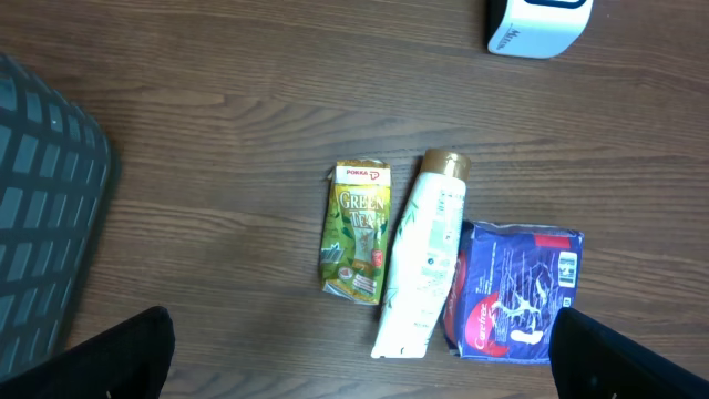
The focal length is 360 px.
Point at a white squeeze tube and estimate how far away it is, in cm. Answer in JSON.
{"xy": [424, 251], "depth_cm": 35.0}
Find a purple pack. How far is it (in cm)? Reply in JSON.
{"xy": [515, 283], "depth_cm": 33.3}
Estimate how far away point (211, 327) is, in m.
0.362
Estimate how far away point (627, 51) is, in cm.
43.3
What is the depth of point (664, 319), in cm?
40.7
